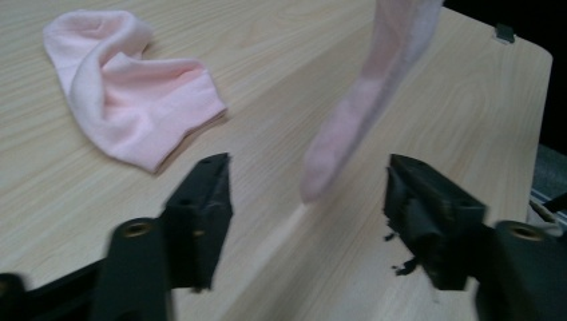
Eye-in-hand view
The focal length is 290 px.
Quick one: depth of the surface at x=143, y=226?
6.7 centimeters

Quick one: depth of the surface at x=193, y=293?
12.7 centimeters

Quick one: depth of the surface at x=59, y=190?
14.7 centimeters

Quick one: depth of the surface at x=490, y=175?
20.5 centimeters

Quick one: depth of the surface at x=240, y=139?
18.8 centimeters

